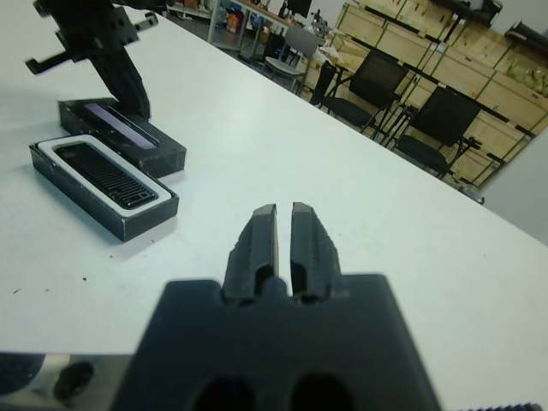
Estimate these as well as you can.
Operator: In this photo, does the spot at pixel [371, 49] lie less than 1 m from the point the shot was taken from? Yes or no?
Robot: no
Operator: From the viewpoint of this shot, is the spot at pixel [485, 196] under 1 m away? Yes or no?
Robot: no
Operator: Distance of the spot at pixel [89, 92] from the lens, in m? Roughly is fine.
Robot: about 0.3 m
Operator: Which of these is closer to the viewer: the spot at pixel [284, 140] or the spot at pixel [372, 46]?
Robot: the spot at pixel [284, 140]
